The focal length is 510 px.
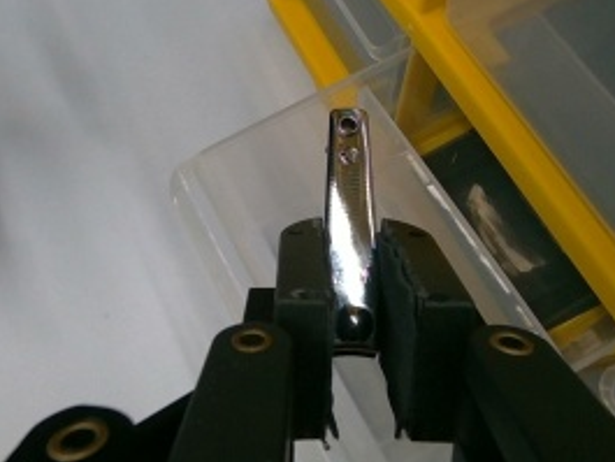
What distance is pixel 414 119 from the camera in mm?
239

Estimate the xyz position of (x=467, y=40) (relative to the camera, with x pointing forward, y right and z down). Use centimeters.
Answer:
(16.1, 5.1, -6.1)

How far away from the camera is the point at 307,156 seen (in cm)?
17.6

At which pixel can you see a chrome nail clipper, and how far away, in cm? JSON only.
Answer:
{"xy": [351, 217], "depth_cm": 9.2}

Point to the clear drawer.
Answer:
[275, 193]

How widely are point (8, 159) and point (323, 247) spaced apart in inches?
10.95

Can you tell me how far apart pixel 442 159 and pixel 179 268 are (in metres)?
0.151

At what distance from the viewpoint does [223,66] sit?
31.2 centimetres

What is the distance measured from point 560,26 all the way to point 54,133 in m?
0.278

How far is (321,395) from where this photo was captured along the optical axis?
75 millimetres

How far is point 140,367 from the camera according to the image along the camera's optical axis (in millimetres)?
252

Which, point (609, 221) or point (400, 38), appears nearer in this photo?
point (609, 221)

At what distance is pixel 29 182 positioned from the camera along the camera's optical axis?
290 millimetres

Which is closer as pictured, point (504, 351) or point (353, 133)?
point (504, 351)

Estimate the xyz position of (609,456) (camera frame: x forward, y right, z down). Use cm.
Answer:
(5.0, 2.9, 2.2)

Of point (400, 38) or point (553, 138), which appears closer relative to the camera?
point (553, 138)

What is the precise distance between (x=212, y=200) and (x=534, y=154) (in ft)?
0.339

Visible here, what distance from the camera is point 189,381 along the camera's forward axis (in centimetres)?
24.9

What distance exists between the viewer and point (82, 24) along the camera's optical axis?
32.8 cm
